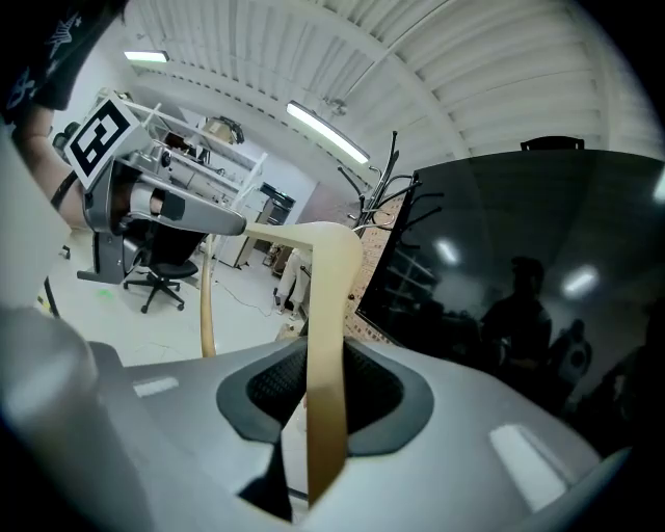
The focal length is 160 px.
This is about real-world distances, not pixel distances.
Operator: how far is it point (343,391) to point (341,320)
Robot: Roughly 46 millimetres
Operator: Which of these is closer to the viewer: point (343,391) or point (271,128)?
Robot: Point (343,391)
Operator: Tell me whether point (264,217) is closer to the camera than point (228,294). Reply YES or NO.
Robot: NO
